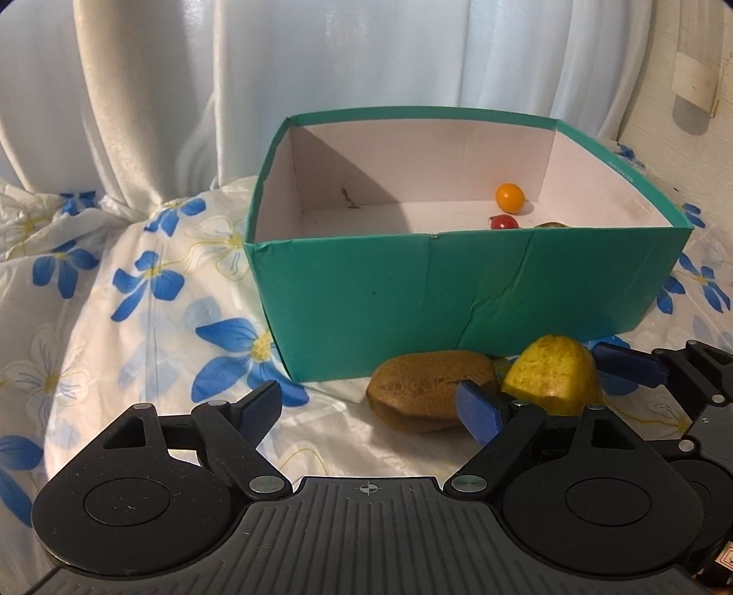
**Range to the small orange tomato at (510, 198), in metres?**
Approx. 0.319 m

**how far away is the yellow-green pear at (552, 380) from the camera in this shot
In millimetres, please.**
Approx. 151 mm

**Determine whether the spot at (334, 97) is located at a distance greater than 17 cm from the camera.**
Yep

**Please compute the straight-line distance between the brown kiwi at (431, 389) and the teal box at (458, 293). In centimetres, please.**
Approx. 5.1 cm

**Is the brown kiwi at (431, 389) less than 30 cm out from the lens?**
Yep

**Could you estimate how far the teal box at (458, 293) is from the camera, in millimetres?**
Approx. 161 mm

